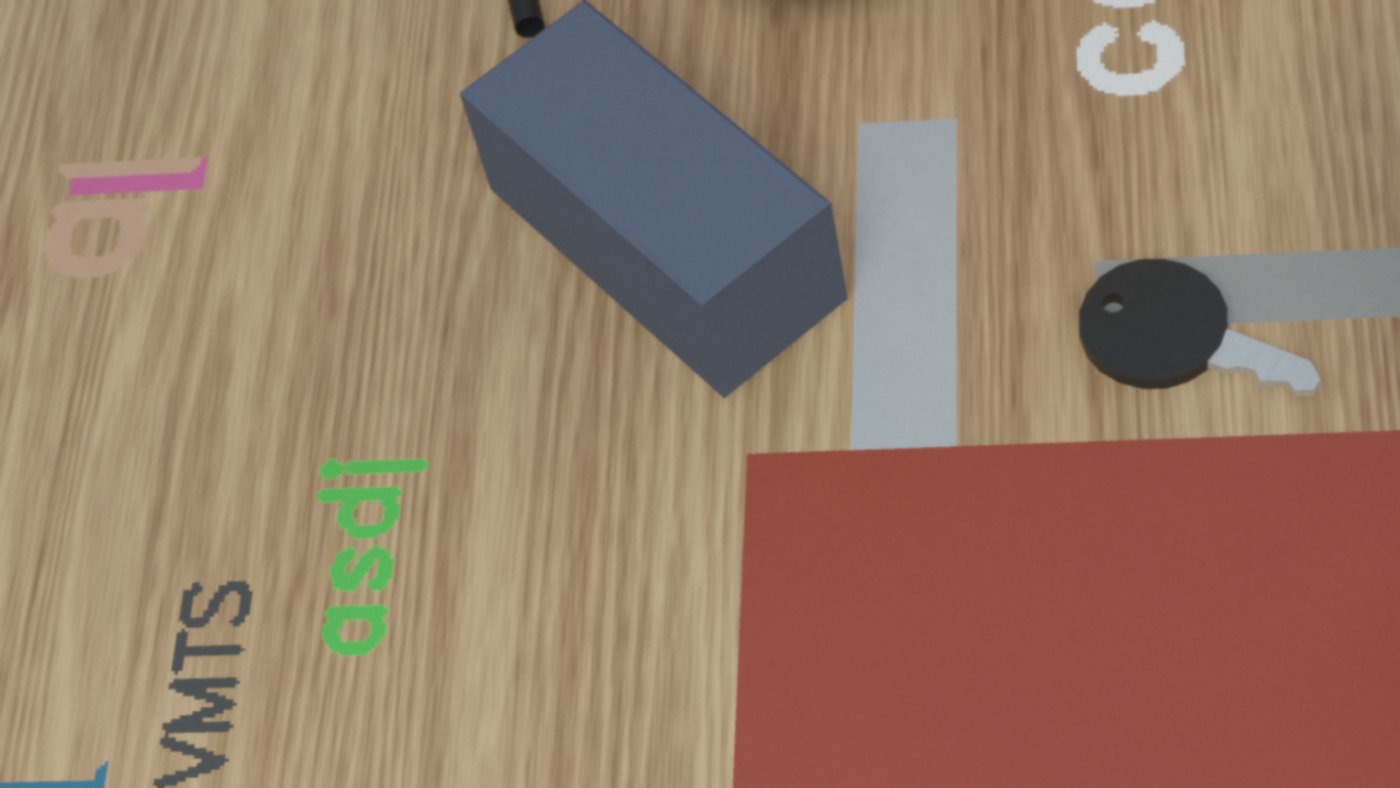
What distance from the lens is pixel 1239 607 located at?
523mm

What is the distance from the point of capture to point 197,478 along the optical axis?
56.7 centimetres

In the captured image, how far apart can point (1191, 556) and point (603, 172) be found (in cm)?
12.3

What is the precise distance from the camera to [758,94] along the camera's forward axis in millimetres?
598

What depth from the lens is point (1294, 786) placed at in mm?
504

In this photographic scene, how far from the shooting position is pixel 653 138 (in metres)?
0.56

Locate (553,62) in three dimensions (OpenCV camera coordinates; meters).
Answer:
(-0.027, -0.060, 0.568)

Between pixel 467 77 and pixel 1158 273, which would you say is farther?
pixel 467 77

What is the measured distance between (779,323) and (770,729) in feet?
0.25

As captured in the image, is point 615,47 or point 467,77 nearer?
point 615,47

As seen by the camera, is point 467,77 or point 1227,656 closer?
point 1227,656

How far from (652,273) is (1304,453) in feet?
0.38

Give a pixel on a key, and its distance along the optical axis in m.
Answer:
[1175, 332], 0.552 m

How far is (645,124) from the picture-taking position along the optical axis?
1.828 feet

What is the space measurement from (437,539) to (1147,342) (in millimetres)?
130

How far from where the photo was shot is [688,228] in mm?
543

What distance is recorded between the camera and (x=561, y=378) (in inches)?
22.38

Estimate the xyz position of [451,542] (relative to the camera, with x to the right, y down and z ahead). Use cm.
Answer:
(-4.4, 2.6, 55.2)
